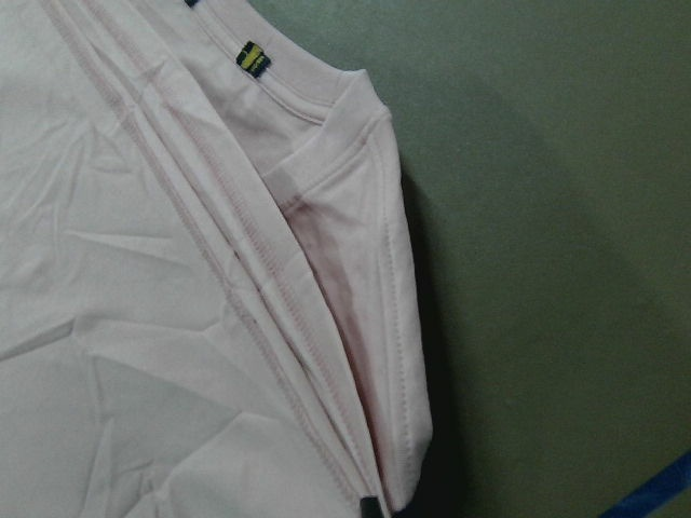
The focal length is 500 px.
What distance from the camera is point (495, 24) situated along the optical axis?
0.708 ft

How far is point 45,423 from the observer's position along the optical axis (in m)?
0.245

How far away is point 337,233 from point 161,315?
9.5cm

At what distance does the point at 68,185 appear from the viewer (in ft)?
0.839

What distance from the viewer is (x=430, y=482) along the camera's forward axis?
21.2 centimetres

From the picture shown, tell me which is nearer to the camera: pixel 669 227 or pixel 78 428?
pixel 669 227

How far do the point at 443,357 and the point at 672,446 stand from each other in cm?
9.3

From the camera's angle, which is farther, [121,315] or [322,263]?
[121,315]

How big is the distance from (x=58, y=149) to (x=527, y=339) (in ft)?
0.814

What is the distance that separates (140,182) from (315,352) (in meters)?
0.128

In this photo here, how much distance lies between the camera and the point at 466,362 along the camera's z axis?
21.1 centimetres

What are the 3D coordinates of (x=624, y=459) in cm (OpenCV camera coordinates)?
(11.0, 8.0, 19.6)

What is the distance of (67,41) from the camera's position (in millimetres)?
261

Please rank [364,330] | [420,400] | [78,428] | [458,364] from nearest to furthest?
[420,400]
[364,330]
[458,364]
[78,428]

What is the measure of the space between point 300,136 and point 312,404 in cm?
11.9

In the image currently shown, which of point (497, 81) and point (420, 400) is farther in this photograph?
point (497, 81)

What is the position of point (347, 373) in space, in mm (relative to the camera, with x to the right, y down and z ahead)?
(0, 43, 184)

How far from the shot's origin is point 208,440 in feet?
0.714

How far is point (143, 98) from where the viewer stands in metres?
0.244

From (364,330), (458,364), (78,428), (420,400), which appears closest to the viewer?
(420,400)

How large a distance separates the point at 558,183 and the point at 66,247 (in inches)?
9.28

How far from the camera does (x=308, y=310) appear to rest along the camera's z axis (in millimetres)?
199

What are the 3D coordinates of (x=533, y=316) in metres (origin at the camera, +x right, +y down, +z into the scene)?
(0.077, 0.025, 0.206)
